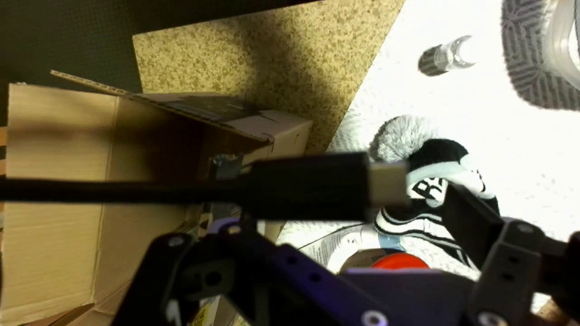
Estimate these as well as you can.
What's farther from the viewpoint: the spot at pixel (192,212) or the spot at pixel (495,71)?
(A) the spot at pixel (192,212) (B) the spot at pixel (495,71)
(A)
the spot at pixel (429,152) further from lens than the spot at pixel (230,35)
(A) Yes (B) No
(B)
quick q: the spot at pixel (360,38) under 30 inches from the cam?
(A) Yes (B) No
(A)
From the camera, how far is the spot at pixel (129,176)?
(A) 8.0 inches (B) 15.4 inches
(B)
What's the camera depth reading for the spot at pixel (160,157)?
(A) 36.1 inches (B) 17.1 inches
(B)
